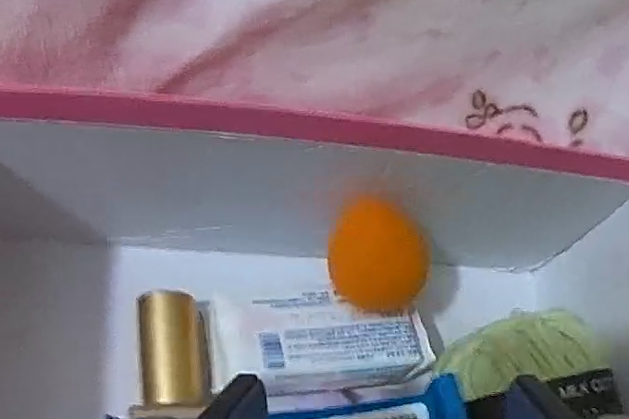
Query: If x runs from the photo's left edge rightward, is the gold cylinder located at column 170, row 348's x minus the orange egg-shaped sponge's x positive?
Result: no
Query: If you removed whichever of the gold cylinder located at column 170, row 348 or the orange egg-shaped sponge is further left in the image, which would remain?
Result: the orange egg-shaped sponge
